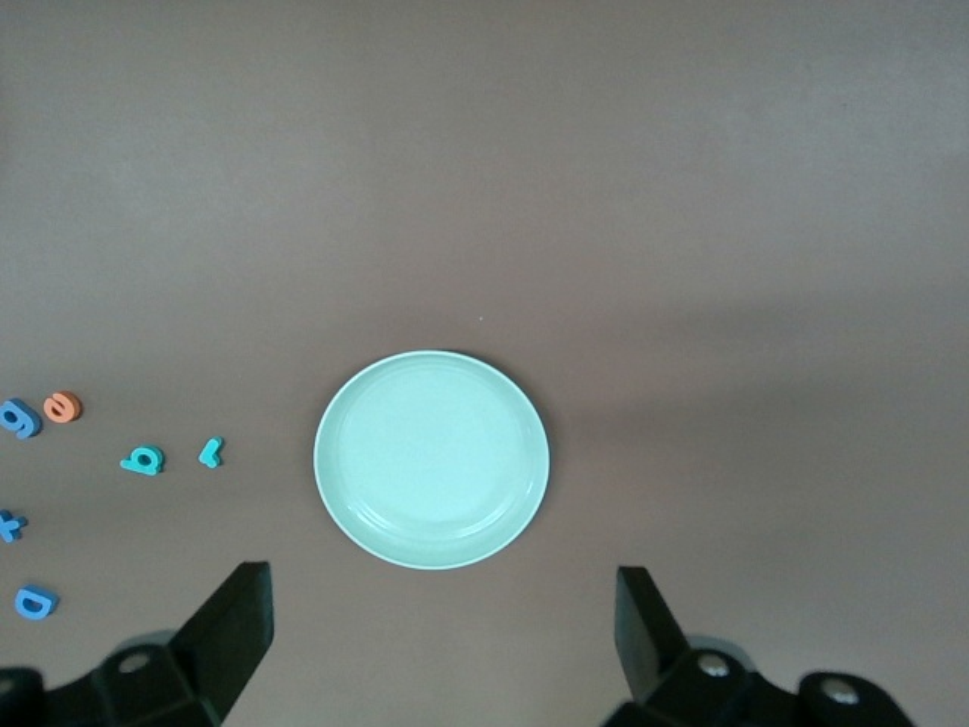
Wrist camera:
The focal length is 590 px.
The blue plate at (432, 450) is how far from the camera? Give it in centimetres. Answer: 52 centimetres
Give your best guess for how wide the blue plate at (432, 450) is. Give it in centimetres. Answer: 20 centimetres
